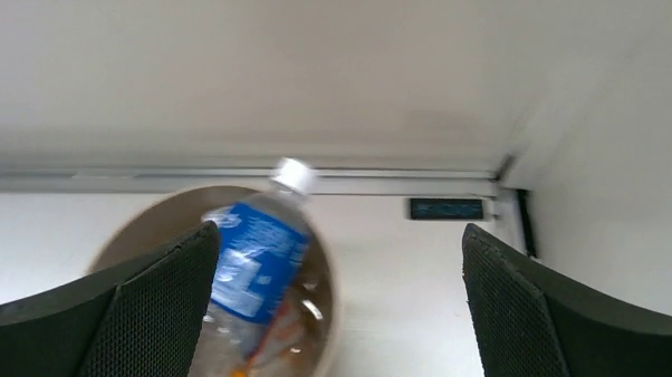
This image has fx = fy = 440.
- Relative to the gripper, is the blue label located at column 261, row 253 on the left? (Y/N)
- Y.
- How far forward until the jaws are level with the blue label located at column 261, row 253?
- Approximately 8 cm.
